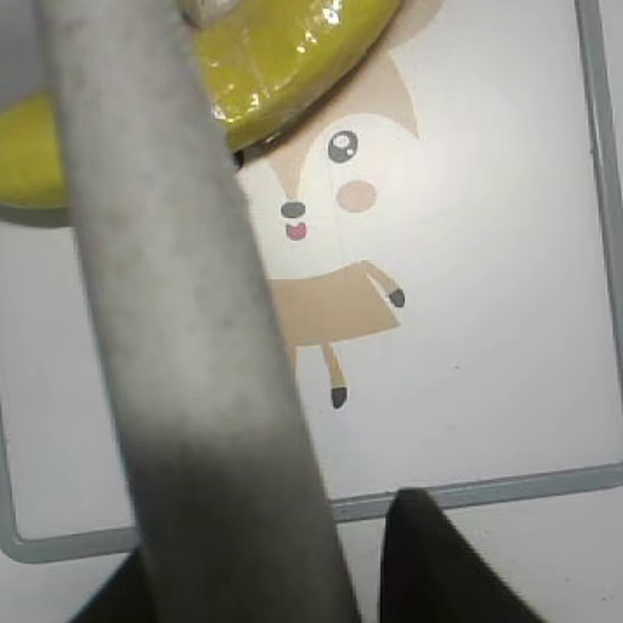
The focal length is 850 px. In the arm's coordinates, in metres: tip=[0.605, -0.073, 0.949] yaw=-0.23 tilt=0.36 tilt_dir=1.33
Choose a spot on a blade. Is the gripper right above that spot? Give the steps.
Blade: pixel (185, 349)
Going straight down, the gripper lands at: (300, 566)
Offset right in the picture ~ -0.012 m
Offset up in the picture ~ 0.031 m
Picture right, in the arm's axes = (cos(yaw), sin(yaw)) = (cos(-0.23), sin(-0.23)) = (0.974, -0.228)
Picture up, in the arm's axes = (-sin(yaw), cos(yaw)) = (0.228, 0.974)
Move = offset right * picture right + offset up * picture up = -0.012 * (0.974, -0.228) + 0.031 * (0.228, 0.974) = (-0.005, 0.033) m
Goal = tip + move = (0.605, -0.073) + (-0.005, 0.033) = (0.600, -0.040) m
Distance to move = sqrt((-0.005)**2 + 0.033**2) = 0.033 m
Lined up (within 0.02 m)? 0.033 >= 0.02, so no
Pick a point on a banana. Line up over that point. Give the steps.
Banana: pixel (273, 79)
Going straight down, the gripper lands at: (300, 566)
Offset right in the picture ~ -0.005 m
Offset up in the picture ~ 0.109 m
Picture right, in the arm's axes = (cos(yaw), sin(yaw)) = (cos(-0.23), sin(-0.23)) = (0.974, -0.228)
Picture up, in the arm's axes = (-sin(yaw), cos(yaw)) = (0.228, 0.974)
Move = offset right * picture right + offset up * picture up = -0.005 * (0.974, -0.228) + 0.109 * (0.228, 0.974) = (0.020, 0.107) m
Goal = tip + move = (0.605, -0.073) + (0.020, 0.107) = (0.625, 0.034) m
Distance to move = sqrt(0.020**2 + 0.107**2) = 0.109 m
Already lined up (within 0.02 m)? 0.109 >= 0.02, so no
